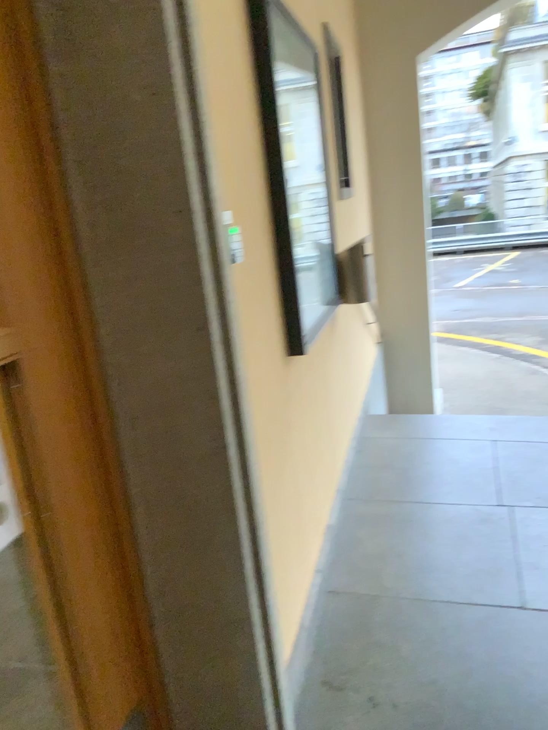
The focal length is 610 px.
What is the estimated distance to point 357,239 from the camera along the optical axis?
297cm

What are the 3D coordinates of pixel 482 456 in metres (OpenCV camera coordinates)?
(1.07, 0.51, 3.12)

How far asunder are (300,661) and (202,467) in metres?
0.83

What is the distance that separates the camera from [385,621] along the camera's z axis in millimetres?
1993

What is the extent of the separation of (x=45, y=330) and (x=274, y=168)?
98 centimetres

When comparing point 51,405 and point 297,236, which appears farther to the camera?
point 297,236

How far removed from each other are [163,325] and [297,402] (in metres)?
0.84

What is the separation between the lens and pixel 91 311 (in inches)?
47.9

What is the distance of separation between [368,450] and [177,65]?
8.32 feet

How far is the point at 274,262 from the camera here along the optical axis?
1807 millimetres

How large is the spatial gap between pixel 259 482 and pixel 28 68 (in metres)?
0.95

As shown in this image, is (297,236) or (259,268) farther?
(297,236)

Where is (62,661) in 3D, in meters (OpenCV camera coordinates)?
(-0.52, 0.75, 1.50)

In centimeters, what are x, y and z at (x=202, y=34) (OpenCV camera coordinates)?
(-13, -61, 115)

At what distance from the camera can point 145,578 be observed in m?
1.39

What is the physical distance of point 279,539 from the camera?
173 centimetres

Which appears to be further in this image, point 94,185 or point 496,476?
point 496,476

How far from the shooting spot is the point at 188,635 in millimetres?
1424

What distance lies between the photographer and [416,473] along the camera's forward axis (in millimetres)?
2998

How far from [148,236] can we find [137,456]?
0.47 meters

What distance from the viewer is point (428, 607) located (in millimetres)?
2039

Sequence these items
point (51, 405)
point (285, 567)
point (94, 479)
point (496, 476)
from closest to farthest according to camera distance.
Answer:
point (51, 405), point (94, 479), point (285, 567), point (496, 476)

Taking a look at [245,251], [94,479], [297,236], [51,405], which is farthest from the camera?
[297,236]
